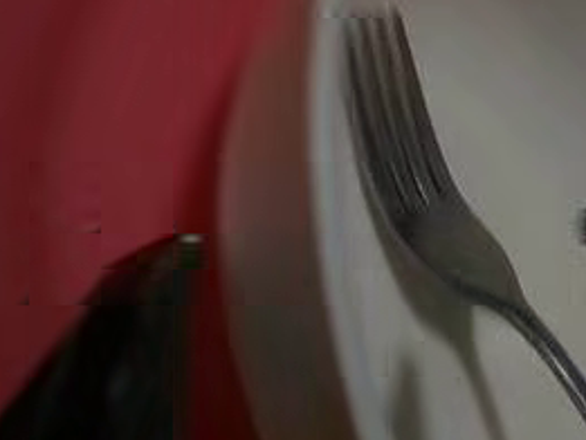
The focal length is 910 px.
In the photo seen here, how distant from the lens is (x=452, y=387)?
0.574 feet

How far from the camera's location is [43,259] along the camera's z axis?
131 mm

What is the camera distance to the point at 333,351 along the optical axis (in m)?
0.104

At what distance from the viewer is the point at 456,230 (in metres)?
0.174

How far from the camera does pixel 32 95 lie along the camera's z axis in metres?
0.135

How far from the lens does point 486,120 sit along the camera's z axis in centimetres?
19.3

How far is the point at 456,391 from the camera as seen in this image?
0.576 feet

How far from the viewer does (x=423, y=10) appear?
0.184 m

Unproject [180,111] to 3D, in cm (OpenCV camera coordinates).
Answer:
(-2.0, -1.9, 16.0)

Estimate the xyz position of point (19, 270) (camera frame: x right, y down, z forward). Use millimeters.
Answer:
(-37, 7, 127)

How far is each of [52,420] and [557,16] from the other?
0.509ft

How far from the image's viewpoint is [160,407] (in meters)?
0.094

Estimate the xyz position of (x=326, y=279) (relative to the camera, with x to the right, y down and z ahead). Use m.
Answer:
(0.004, 0.007, 0.105)

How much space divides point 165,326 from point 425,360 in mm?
88
